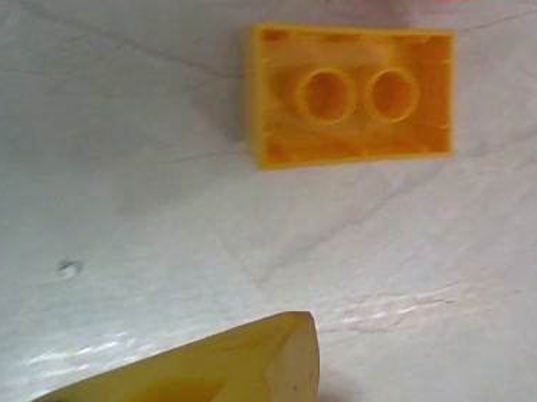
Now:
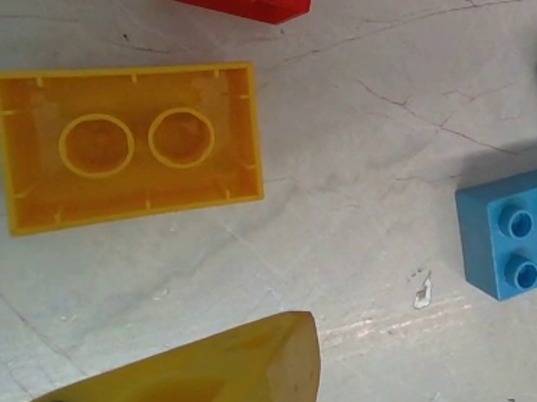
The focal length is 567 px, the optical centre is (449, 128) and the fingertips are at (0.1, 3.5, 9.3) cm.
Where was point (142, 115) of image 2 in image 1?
[363, 71]
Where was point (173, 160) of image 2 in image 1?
[383, 115]
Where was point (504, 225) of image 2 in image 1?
out of view
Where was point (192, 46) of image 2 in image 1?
[383, 13]
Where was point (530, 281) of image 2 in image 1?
out of view
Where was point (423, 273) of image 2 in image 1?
out of view
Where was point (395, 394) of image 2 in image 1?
[515, 348]
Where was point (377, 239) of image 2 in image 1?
[514, 205]
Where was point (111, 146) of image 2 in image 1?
[336, 97]
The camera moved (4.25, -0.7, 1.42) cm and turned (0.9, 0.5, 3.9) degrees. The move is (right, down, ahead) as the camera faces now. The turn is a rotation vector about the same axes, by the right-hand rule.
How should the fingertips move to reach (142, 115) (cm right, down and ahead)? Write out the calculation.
Same point in image 1: (363, 71)
Lens distortion: small
Without the rotation = (363, 71) rotated by (-0.9, -0.5, -3.9) degrees = (355, 86)
Disparity in x = 355 - 142 = 213 px
Pixels from centre = 355 - 449 = -94 px
Depth = (focal length · move right - pixels from centre · move ahead) / disparity = (567 · 4.25 - (-94) · 1.42) / 213 = (2409.75 - (-133.48)) / 213 = 2543.23 / 213 = 11.9 cm
Right of the camera = (x - centre x) · depth / focal length = (142 - 449) · 11.9 / 567 = -6.4 cm
Down from the camera = (y - centre y) · depth / focal length = (115 - 128) · 11.9 / 567 = -0.3 cm
From the fingertips = (right, down, depth) - fingertips = (-6.4, -0.3, 11.9) - (0.1, 3.5, 9.3) = (-6.5, -3.8, 2.6) cm
Between the fingers? no
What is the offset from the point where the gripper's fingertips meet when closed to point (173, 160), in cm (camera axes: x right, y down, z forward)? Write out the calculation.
Same point in image 1: (383, 115)
Lens distortion: small
Without the rotation = (383, 115) rotated by (-0.9, -0.5, -3.9) degrees = (378, 129)
Disparity in x = 378 - 173 = 205 px
Pixels from centre = 378 - 449 = -71 px
Depth = (focal length · move right - pixels from centre · move ahead) / disparity = (567 · 4.25 - (-71) · 1.42) / 205 = (2409.75 - (-100.82)) / 205 = 2510.57 / 205 = 12.2 cm
Right of the camera = (x - centre x) · depth / focal length = (173 - 449) · 12.2 / 567 = -5.9 cm
Down from the camera = (y - centre y) · depth / focal length = (160 - 128) · 12.2 / 567 = 0.7 cm
From the fingertips = (right, down, depth) - fingertips = (-5.9, 0.7, 12.2) - (0.1, 3.5, 9.3) = (-6.0, -2.8, 2.9) cm
Between the fingers? no
